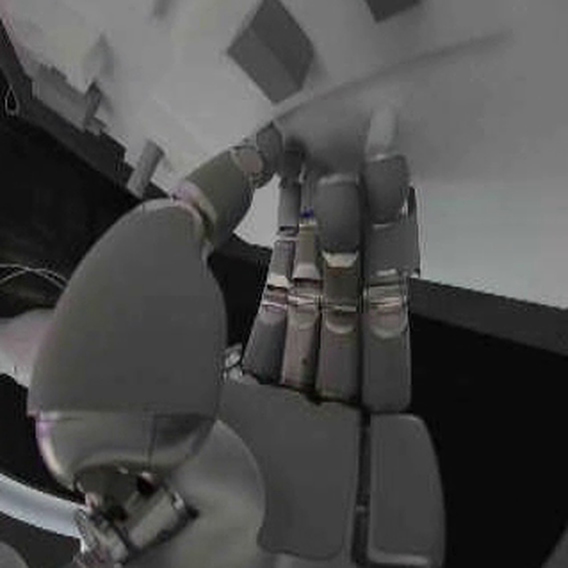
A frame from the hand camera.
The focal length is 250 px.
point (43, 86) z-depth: 0.098 m
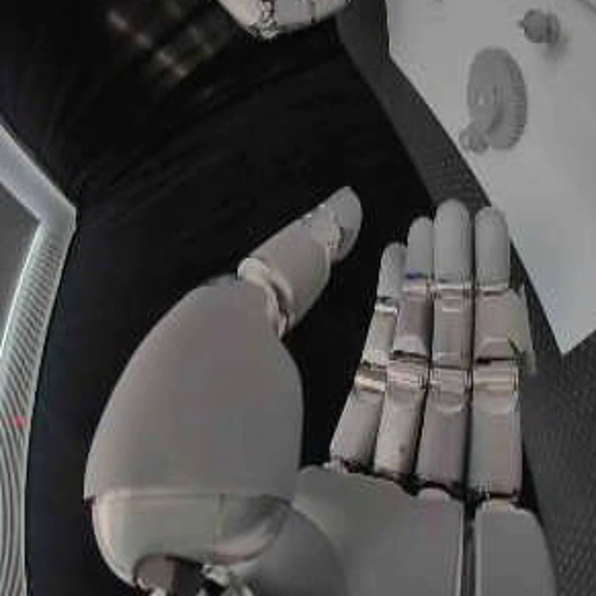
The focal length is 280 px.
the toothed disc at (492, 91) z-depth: 0.141 m
